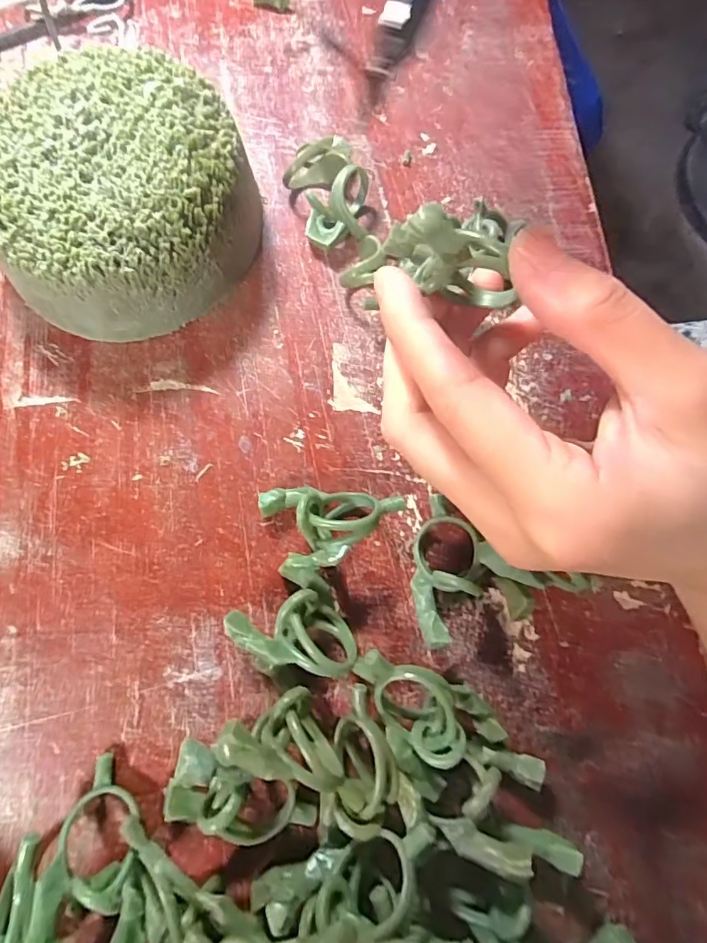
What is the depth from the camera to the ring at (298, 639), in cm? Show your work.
Opposite edges: (226, 634), (352, 634)
Real size parallel to the image plane ~ 4.3 cm
Size in pixels = 352 - 226 = 126 px
Focal length ~ 480 px
Distance from the camera = focal length * real size / size in pixels = 480 * 4.3 / 126 = 16.4 cm
